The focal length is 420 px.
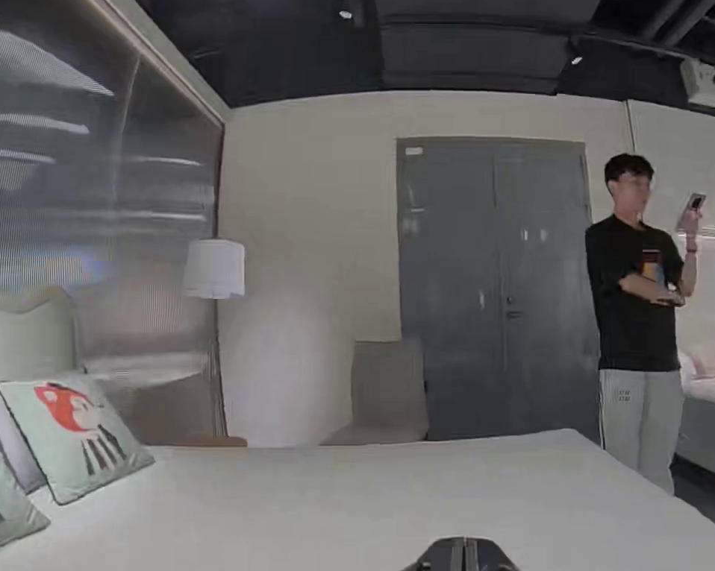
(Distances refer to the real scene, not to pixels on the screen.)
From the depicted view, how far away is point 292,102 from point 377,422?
257.5 centimetres

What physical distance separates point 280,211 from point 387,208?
0.798 metres

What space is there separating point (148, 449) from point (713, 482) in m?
2.620

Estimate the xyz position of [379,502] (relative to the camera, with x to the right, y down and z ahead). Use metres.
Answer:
(0.030, 0.466, 0.841)

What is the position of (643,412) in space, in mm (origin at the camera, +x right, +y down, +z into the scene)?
(1070, 464, 1291)

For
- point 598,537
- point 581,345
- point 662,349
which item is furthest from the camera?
point 581,345

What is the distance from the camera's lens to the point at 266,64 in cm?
338.2

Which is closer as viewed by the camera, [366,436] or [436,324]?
[366,436]

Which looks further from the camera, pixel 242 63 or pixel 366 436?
pixel 242 63

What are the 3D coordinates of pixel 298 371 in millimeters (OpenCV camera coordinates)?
(-436, 598, 3008)

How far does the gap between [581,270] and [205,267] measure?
250.1 centimetres

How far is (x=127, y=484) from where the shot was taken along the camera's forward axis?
105.2 cm

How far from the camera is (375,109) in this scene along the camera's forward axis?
3167 mm

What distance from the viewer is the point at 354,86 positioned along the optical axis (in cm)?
321.9

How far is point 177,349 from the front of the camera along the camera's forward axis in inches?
100.32

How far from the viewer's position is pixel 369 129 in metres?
3.155

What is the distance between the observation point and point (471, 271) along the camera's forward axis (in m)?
2.918

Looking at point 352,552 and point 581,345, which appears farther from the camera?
point 581,345

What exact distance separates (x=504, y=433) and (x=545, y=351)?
670 mm

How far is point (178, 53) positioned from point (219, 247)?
1.403m

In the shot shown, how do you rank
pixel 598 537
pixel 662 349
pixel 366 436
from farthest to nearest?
pixel 366 436 → pixel 662 349 → pixel 598 537

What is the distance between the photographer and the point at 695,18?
7.474ft

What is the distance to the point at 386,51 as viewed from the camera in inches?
107.66
